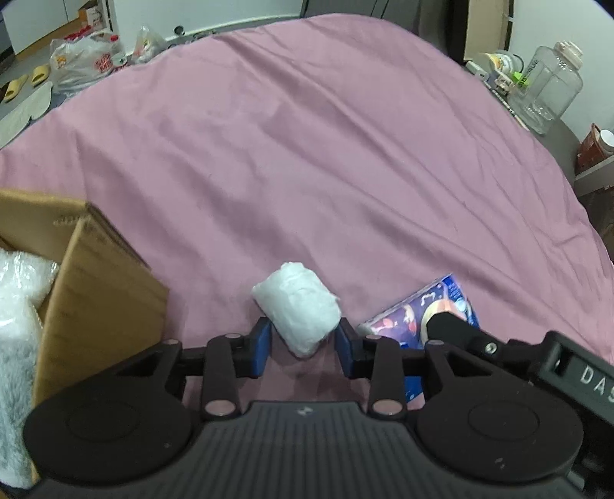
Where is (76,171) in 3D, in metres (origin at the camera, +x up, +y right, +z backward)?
(0.073, -0.195, -0.180)

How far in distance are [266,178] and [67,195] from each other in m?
0.17

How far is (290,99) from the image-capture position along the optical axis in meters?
0.24

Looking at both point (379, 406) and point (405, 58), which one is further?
point (405, 58)

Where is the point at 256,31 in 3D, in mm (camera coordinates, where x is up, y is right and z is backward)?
(295, -62, -288)

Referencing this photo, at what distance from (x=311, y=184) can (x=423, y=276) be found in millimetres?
100

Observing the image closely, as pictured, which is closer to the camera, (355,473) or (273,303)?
(355,473)

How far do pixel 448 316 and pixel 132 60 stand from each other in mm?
1272

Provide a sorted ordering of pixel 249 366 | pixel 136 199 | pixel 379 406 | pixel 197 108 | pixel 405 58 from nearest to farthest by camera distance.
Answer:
pixel 379 406
pixel 249 366
pixel 136 199
pixel 197 108
pixel 405 58

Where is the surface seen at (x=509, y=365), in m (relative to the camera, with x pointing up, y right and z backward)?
(-0.043, 0.080, -0.084)

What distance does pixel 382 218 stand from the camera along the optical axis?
0.19 metres

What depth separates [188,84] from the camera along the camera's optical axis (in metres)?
0.23

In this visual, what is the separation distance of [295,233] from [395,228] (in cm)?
7.0

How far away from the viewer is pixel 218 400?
63 millimetres

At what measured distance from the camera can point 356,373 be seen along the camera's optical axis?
0.332 ft

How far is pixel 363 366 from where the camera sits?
100 mm

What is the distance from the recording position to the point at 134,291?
0.11 meters

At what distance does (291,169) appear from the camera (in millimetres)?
199

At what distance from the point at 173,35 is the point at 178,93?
1.10m

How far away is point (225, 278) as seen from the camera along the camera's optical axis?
0.17m

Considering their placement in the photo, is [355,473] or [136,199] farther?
[136,199]

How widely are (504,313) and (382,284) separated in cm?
11.1

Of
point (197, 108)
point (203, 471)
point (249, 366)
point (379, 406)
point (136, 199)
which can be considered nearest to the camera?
point (203, 471)
